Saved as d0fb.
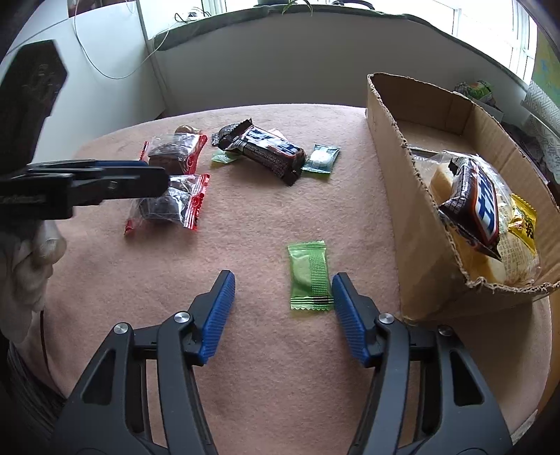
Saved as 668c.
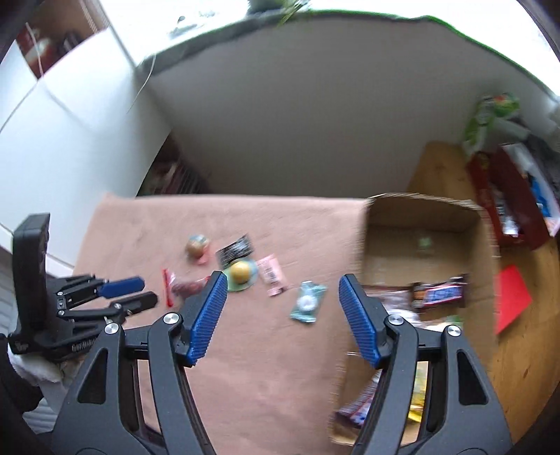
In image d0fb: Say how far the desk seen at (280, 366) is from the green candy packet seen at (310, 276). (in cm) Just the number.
5.6
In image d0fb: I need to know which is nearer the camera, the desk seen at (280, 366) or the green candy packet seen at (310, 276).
desk
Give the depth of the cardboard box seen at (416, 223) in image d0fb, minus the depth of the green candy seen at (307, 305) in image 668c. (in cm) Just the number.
-14.4
